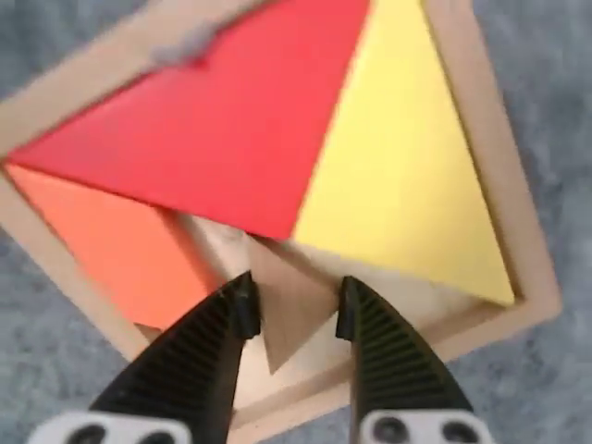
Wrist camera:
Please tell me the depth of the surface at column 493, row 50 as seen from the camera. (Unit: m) Approximately 0.101 m.
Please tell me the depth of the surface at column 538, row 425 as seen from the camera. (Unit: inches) That's 6.0 in.
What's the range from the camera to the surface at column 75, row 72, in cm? Maybe 9.1 cm.
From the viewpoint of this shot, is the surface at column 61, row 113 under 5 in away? yep
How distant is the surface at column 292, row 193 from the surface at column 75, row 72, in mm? Straight line: 55 mm.
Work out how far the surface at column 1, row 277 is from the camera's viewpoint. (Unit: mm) Maybe 118 mm.
